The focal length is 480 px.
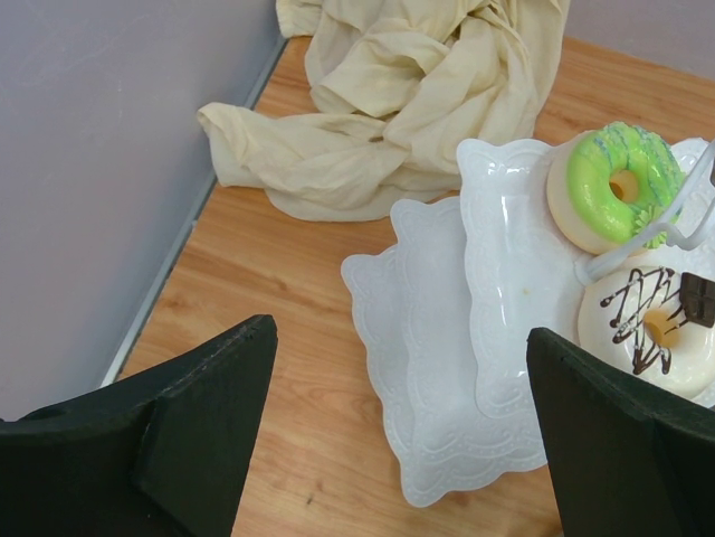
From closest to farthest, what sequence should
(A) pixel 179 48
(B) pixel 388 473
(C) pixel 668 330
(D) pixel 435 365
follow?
1. (C) pixel 668 330
2. (D) pixel 435 365
3. (B) pixel 388 473
4. (A) pixel 179 48

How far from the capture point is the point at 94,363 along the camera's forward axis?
0.500 metres

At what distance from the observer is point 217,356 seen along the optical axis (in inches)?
4.39

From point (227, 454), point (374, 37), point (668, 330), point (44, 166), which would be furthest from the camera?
point (374, 37)

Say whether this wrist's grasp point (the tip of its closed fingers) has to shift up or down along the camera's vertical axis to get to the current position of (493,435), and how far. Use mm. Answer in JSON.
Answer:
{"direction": "down", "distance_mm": 96}

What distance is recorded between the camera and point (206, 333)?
1.625 feet

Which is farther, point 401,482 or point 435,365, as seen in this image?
point 401,482

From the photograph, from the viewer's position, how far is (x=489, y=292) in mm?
237

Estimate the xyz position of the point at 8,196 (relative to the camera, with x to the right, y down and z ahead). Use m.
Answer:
(-0.239, -0.049, 0.353)

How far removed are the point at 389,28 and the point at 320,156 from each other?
0.496 ft

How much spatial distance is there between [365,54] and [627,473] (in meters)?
0.511

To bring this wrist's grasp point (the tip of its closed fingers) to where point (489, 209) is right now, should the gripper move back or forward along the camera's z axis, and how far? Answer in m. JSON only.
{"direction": "forward", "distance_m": 0.102}

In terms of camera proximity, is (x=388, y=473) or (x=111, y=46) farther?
(x=388, y=473)

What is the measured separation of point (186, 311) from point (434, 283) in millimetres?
277

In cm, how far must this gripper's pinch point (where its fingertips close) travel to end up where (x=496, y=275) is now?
10.9

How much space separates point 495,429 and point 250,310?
277 mm

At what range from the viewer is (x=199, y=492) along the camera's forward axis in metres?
0.100

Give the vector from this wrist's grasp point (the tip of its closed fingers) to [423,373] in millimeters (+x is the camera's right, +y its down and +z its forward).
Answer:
(34, 55, 193)

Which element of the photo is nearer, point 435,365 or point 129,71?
point 435,365

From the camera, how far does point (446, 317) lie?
1.125ft

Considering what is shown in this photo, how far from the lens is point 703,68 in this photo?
1.926ft

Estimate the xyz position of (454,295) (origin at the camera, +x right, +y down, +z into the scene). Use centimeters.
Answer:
(6.9, 2.0, 33.9)

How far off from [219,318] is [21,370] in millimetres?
162

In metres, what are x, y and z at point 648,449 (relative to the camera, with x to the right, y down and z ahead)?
(0.046, 0.028, 0.071)

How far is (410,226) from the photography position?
36.1 cm

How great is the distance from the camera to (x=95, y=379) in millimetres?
508

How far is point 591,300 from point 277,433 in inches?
13.18
